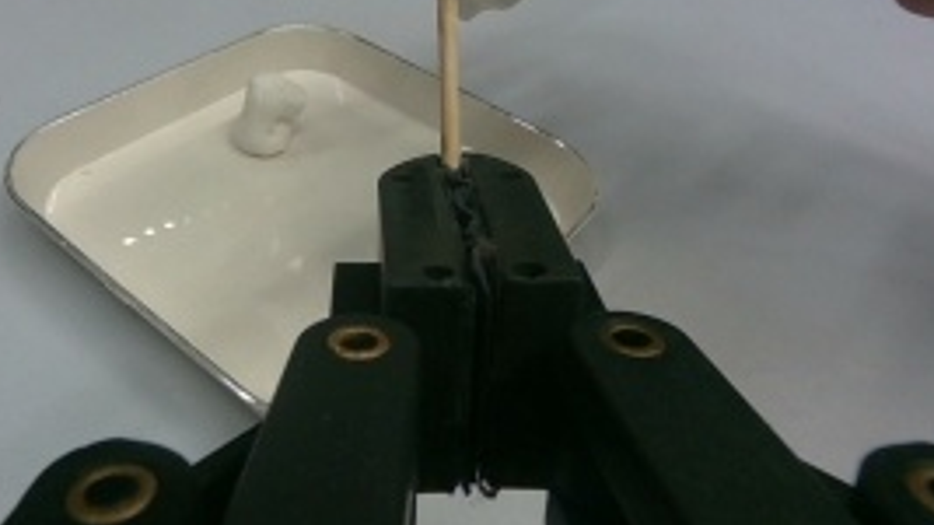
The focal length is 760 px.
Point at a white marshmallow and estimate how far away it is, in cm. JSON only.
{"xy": [267, 120], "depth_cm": 26.6}
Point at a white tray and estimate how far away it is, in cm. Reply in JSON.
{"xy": [211, 229], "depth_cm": 24.4}
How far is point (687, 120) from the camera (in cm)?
32.9
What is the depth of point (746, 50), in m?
0.387
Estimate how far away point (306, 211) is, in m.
0.255
